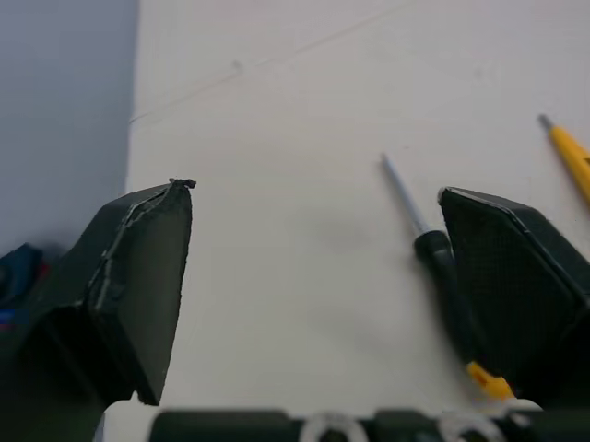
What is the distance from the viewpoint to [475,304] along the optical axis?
0.082m

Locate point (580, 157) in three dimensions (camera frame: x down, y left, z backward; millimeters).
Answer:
(-39, -174, -217)

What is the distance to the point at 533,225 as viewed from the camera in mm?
67

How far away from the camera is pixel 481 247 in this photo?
0.078 m

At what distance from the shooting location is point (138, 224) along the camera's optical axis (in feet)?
0.216

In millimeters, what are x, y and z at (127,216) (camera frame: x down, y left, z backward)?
(-1, 31, -66)

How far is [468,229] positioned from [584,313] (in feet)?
0.106

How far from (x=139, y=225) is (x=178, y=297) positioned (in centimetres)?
2.6

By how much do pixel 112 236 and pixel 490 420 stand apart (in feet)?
0.220

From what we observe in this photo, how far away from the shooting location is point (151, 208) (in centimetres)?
7.2

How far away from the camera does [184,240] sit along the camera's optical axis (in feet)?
0.306

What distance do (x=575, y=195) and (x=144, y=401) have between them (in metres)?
0.239

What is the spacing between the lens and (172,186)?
90mm

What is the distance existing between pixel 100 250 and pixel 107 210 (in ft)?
0.041

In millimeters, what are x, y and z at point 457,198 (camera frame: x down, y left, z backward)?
(-6, -41, -91)

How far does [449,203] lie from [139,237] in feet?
0.249

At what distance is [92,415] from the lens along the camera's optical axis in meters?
0.062

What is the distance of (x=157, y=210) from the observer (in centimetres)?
7.4
